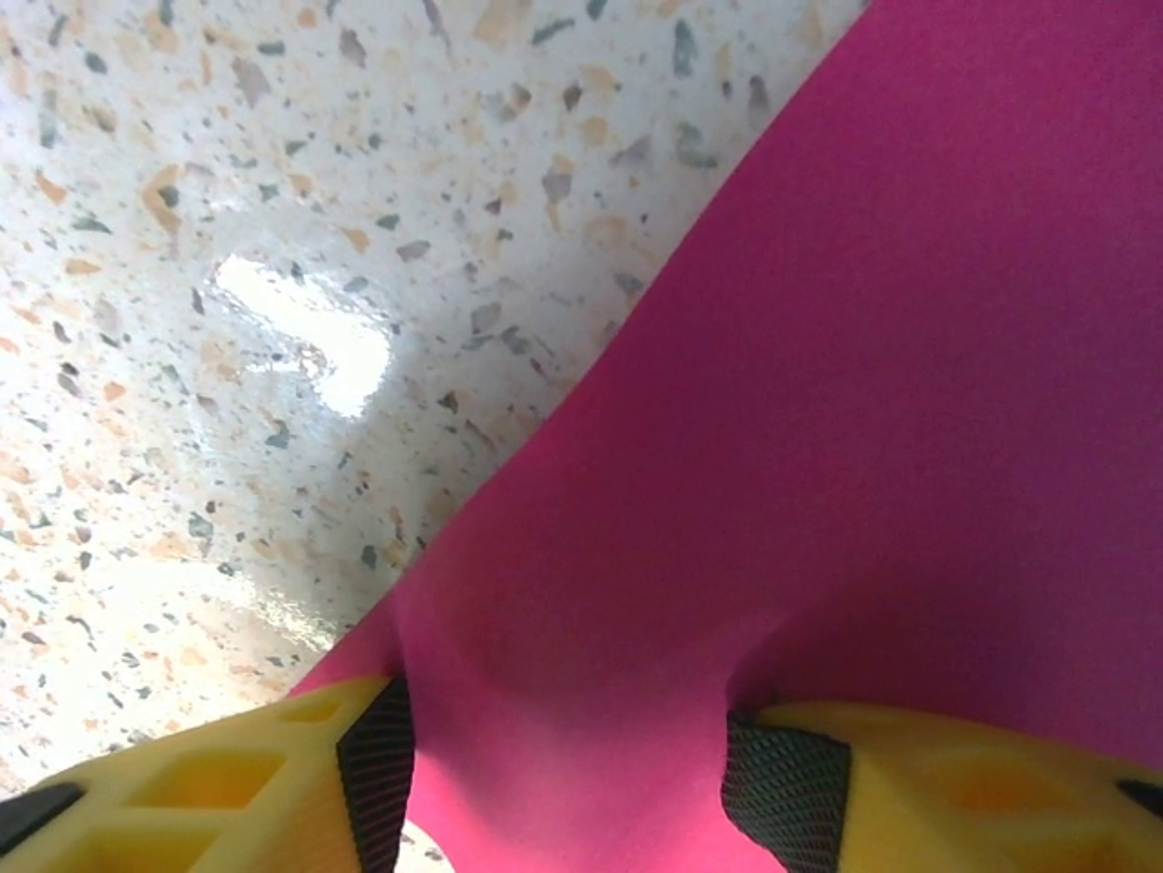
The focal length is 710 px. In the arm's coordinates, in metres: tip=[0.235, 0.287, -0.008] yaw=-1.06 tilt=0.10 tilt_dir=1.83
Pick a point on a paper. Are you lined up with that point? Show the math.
Paper: at (873, 364)
Spot straight below the gripper: (594, 708)
Gap right in the image ≈ 0.027 m
Gap up in the image ≈ 0.049 m
Image right, in the arm's axes = (cos(yaw), sin(yaw)) = (cos(-1.06), sin(-1.06)) = (0.489, -0.872)
Image up, in the arm's axes = (-sin(yaw), cos(yaw)) = (0.872, 0.489)
Move = gap right × image right + gap up × image up = 0.027 × (0.489, -0.872) + 0.049 × (0.872, 0.489) = (0.056, 0.000) m
New position = tip + move = (0.235, 0.287) + (0.056, 0.000) = (0.291, 0.287) m
Distance to move = √(0.056² + 0.000²) = 0.056 m
Lined up (within 0.02 m)? 0.056 ≥ 0.02, so no
